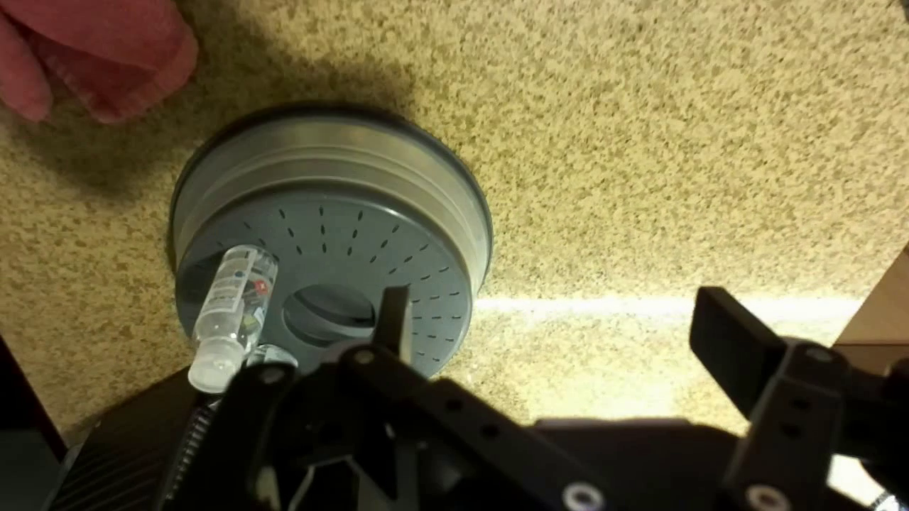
**Question:** Teleop here, how wide is the white-capped bottle so I can set the jaws in mm? Roughly is fine.
**Answer:** 34 millimeters.

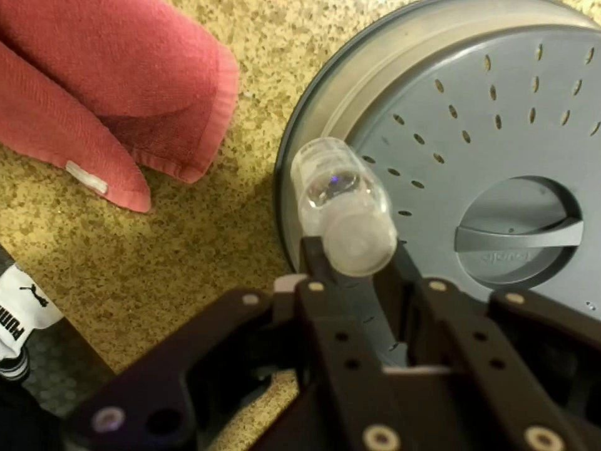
**Question:** Teleop here, how wide is the frosted whitish cap so I can set the jaws in mm? Roughly is fine.
**Answer:** 24 millimeters.

